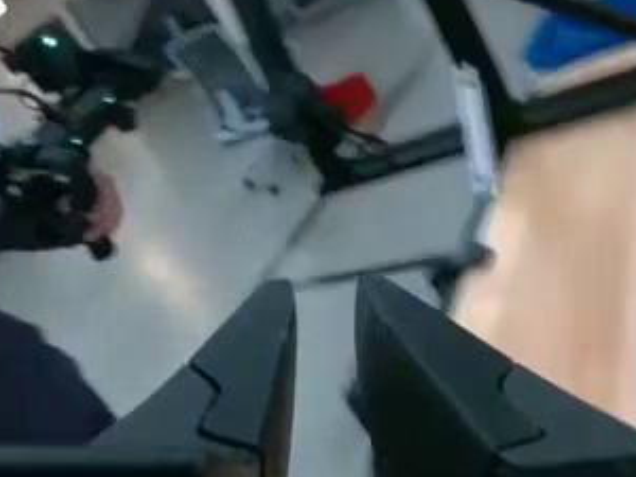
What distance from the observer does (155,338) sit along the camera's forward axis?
9.709 ft

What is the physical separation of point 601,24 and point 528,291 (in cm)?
31.3

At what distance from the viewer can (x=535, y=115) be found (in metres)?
0.803

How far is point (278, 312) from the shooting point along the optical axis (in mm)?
91

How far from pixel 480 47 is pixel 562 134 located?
13.2cm

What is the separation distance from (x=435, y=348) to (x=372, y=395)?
0.021 meters

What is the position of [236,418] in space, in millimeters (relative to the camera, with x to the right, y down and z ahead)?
(-8, 16, 64)

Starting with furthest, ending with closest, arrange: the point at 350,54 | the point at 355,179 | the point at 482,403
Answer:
the point at 350,54 → the point at 355,179 → the point at 482,403

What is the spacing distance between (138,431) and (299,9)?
5.583 m

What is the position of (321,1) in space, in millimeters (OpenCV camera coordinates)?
(17, -1882, 5316)

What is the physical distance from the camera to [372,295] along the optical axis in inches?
3.91

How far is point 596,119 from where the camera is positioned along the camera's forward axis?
2.519 ft

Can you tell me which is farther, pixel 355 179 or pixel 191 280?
pixel 191 280

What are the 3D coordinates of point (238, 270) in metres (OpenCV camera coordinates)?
(-0.372, 0.142, 3.140)

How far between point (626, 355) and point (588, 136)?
1.120ft

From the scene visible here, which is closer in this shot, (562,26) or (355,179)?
(355,179)

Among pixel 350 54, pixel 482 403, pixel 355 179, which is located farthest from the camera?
pixel 350 54

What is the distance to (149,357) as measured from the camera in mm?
2828

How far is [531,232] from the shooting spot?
645 mm

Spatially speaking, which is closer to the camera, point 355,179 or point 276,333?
point 276,333

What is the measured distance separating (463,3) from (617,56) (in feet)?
0.707

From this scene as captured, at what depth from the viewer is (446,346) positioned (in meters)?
0.081

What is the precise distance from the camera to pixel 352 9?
545.0cm
